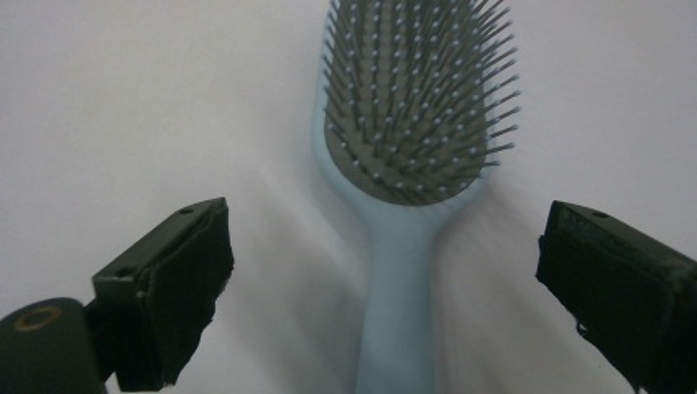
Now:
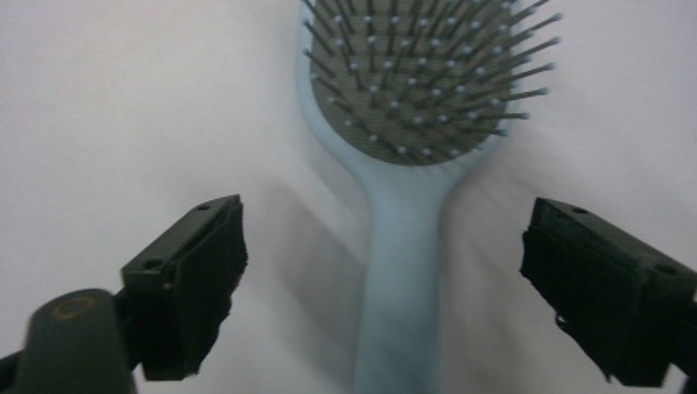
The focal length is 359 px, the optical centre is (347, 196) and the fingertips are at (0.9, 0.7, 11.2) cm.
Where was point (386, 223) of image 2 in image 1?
[385, 255]
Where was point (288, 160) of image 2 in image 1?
[299, 202]
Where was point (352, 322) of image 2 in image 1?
[351, 353]
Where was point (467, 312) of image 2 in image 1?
[459, 346]
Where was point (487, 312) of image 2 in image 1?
[478, 346]
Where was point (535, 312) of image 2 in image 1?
[524, 345]
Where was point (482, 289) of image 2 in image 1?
[473, 323]
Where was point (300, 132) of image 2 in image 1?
[311, 179]
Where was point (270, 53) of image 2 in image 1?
[289, 115]
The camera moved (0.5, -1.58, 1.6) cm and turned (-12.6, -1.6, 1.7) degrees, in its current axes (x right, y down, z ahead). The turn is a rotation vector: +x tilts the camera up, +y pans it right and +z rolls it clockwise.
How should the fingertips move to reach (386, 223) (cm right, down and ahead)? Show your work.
In image 1: (385, 255)
Lens distortion: small
With the camera's turn undone = (385, 255) rotated by (12.6, 1.6, -1.7) degrees = (395, 174)
Shift in y = 174 - 223 = -49 px
Pixels from centre = 174 - 196 = -22 px
Depth = (focal length × move down - pixels from centre × move ahead) / shift = (359 × (-1.58) - (-22) × 1.6) / (-49) = (-567.22 - (-35.2)) / (-49) = -532.02 / (-49) = 10.9 cm
Right of the camera = (x - centre x) × depth / focal length = (386 - 347) × 10.9 / 359 = 1.2 cm
Down from the camera = (y - centre y) × depth / focal length = (223 - 196) × 10.9 / 359 = 0.8 cm
From the fingertips = (right, down, depth) - fingertips = (1.2, 0.8, 10.9) - (0.9, 0.7, 11.2) = (0.3, 0.1, -0.3) cm
If I closed now, would that point be between the fingertips? yes
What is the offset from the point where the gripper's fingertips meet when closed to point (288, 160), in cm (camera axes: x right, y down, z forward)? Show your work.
In image 1: (299, 202)
Lens distortion: small
With the camera's turn undone = (299, 202) rotated by (12.6, 1.6, -1.7) degrees = (307, 123)
Shift in y = 123 - 160 = -37 px
Pixels from centre = 123 - 196 = -73 px
Depth = (focal length × move down - pixels from centre × move ahead) / shift = (359 × (-1.58) - (-73) × 1.6) / (-37) = (-567.22 - (-116.8)) / (-37) = -450.42 / (-37) = 12.2 cm
Right of the camera = (x - centre x) × depth / focal length = (288 - 347) × 12.2 / 359 = -2.0 cm
Down from the camera = (y - centre y) × depth / focal length = (160 - 196) × 12.2 / 359 = -1.2 cm
From the fingertips = (right, down, depth) - fingertips = (-2.0, -1.2, 12.2) - (0.9, 0.7, 11.2) = (-2.9, -1.9, 1.0) cm
If I closed now, would that point be between the fingertips? no
